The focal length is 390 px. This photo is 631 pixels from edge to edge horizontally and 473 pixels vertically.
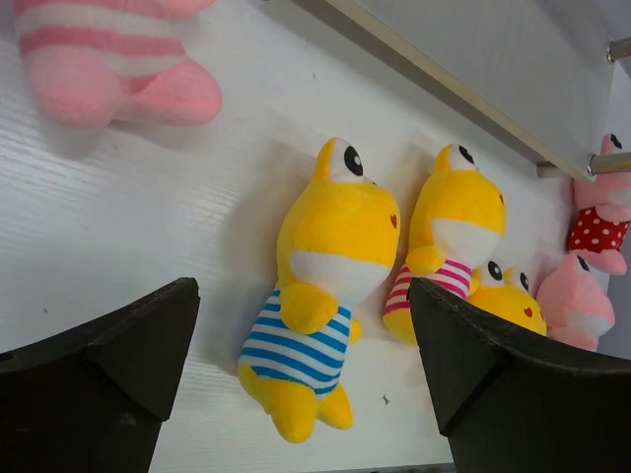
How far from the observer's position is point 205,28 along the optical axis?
27.6cm

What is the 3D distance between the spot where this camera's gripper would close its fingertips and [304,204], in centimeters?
12.0

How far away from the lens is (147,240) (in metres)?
0.263

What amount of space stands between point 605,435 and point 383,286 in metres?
0.337

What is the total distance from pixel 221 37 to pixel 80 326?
0.255 m

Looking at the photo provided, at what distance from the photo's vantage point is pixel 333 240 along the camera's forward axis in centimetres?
25.0

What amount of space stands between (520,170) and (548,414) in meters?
0.535

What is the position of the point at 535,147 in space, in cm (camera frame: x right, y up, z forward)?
(24.8, 10.8, 43.6)

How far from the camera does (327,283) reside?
25.5 centimetres

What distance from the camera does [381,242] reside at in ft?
0.875

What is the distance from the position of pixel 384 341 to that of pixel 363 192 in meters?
0.188

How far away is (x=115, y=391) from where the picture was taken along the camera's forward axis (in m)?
0.090

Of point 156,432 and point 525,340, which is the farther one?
point 156,432

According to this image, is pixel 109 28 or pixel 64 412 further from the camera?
pixel 109 28

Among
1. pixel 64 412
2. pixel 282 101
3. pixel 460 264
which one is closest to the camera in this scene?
pixel 64 412

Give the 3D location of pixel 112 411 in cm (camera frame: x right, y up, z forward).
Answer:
(-4.8, -4.0, 8.9)

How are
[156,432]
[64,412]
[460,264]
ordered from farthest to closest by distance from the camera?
[460,264]
[156,432]
[64,412]

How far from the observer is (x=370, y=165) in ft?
1.219

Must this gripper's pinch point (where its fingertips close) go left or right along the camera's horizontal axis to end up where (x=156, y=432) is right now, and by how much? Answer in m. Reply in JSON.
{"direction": "left", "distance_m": 0.042}

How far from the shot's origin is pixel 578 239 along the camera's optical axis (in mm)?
587

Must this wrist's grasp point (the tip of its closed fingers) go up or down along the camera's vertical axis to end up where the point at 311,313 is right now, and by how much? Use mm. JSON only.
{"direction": "down", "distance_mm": 30}

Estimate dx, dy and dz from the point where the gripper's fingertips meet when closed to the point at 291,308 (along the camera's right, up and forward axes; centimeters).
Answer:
(-1.2, -2.7, 10.0)

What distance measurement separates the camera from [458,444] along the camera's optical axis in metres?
0.101

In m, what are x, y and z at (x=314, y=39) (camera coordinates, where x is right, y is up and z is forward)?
(-0.004, 0.173, 0.328)

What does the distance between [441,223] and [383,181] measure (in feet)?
0.241

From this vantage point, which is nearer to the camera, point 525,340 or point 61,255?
point 525,340

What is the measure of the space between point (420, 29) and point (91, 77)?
24.6cm
